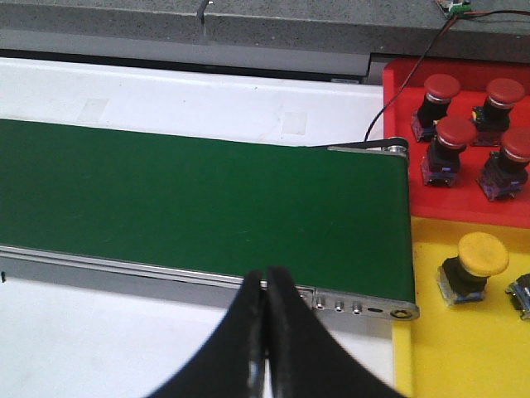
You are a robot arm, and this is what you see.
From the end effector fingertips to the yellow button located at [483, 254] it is two hundred sixty-eight millimetres.
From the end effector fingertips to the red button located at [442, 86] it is four hundred six millimetres.
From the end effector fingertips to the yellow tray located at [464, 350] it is three hundred ten millimetres.
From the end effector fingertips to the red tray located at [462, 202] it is three hundred ninety millimetres.
